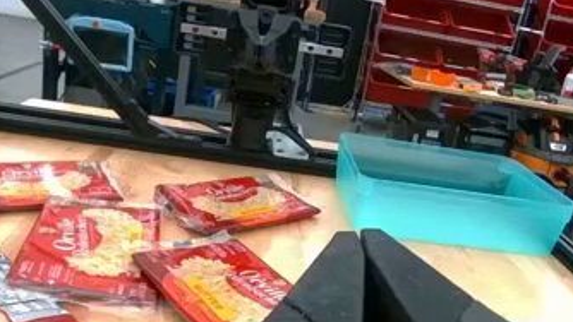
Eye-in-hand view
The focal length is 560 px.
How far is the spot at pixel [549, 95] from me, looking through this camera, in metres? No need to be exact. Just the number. 3.31
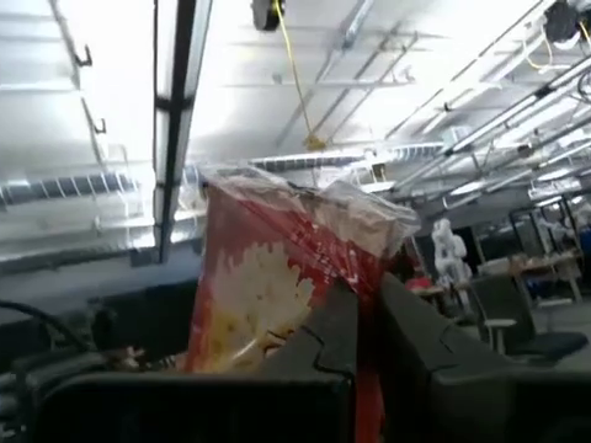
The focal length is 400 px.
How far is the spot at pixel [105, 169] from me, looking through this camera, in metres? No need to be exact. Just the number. 4.05
